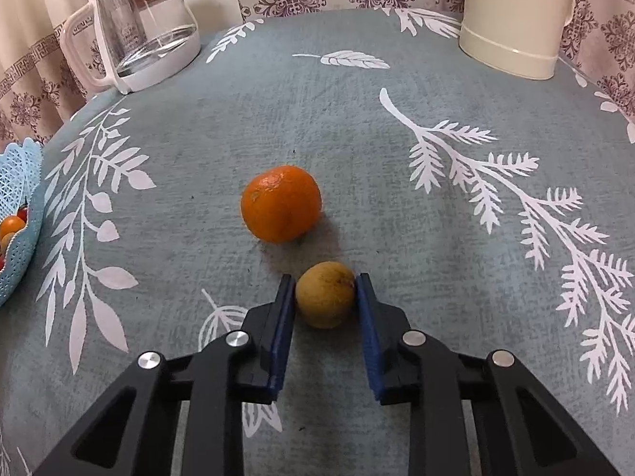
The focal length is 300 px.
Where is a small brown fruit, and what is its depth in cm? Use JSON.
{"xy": [326, 285], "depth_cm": 10.8}
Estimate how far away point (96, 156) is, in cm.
23.9
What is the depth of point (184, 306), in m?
0.134
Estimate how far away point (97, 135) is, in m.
0.269
